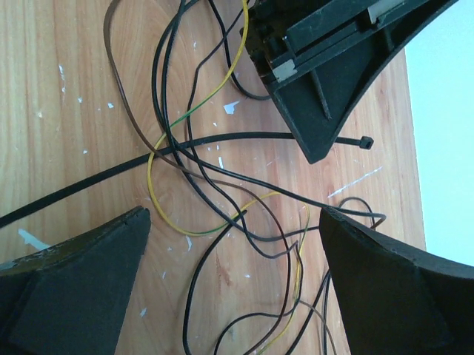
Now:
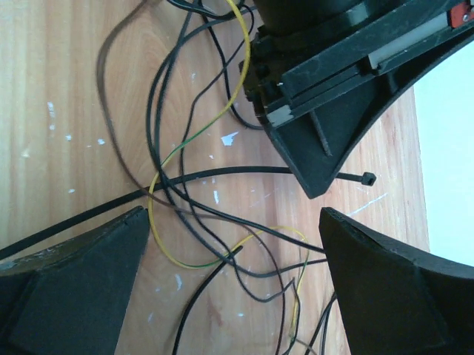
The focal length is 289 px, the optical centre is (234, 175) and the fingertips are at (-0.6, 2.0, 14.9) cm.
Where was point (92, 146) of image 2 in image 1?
[102, 109]
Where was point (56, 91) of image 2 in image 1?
[66, 54]
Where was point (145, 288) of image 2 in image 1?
[158, 247]
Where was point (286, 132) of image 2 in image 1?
[288, 93]
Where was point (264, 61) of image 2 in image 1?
[265, 22]
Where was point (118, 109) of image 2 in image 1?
[125, 75]
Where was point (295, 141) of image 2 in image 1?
[297, 103]
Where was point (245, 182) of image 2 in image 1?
[248, 149]
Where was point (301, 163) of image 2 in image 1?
[302, 127]
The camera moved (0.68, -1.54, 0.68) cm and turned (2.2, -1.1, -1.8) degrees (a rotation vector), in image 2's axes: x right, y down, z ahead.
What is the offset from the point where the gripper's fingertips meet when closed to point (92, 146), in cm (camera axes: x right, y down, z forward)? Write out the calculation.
Match in image 1: (102, 109)
Lens distortion: small
Corrected for the turn = (102, 109) rotated by (-2.2, 1.1, 1.8) degrees = (112, 117)
Shift in y = 117 - 146 = -29 px
Pixels from centre = 117 - 175 = -58 px
Depth = (focal length * move down - pixels from centre * move ahead) / shift = (289 * (-1.54) - (-58) * 0.68) / (-29) = (-445.06 - (-39.44)) / (-29) = -405.62 / (-29) = 14.0 cm
Right of the camera = (x - centre x) * depth / focal length = (92 - 234) * 14.0 / 289 = -6.9 cm
Down from the camera = (y - centre y) * depth / focal length = (146 - 175) * 14.0 / 289 = -1.4 cm
Offset = (right, down, depth) - fingertips = (-6.9, -1.4, 14.0) - (-0.6, 2.0, 14.9) = (-6.3, -3.4, -0.9) cm
Would the fingertips close on that exact spot? no
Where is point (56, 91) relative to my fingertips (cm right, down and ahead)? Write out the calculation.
Match in image 1: (66, 54)
Lens distortion: small
Corrected for the turn = (66, 54) rotated by (-2.2, 1.1, 1.8) degrees = (79, 63)
Shift in y = 63 - 91 = -28 px
Pixels from centre = 63 - 175 = -112 px
Depth = (focal length * move down - pixels from centre * move ahead) / shift = (289 * (-1.54) - (-112) * 0.68) / (-28) = (-445.06 - (-76.16)) / (-28) = -368.9 / (-28) = 13.2 cm
Right of the camera: about -8.3 cm
Down from the camera: about -3.9 cm
Offset = (right, down, depth) - fingertips = (-8.3, -3.9, 13.2) - (-0.6, 2.0, 14.9) = (-7.7, -5.9, -1.7) cm
Would the fingertips close on that exact spot? no
